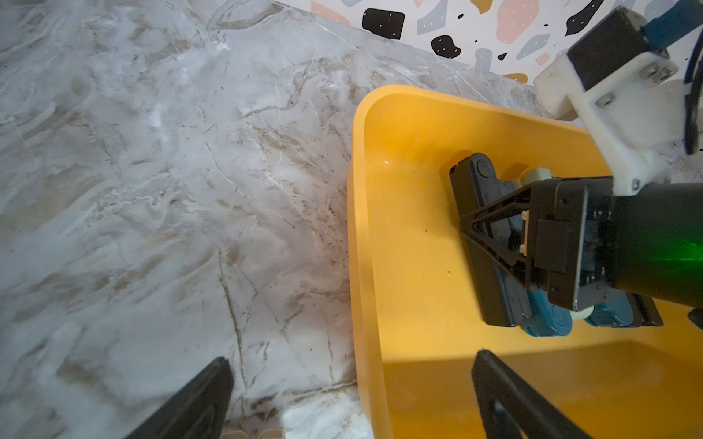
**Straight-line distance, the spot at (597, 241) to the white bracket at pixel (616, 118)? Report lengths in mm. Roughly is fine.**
59 mm

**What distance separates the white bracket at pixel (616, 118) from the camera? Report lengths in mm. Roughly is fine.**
123 mm

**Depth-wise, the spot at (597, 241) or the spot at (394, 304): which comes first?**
the spot at (597, 241)

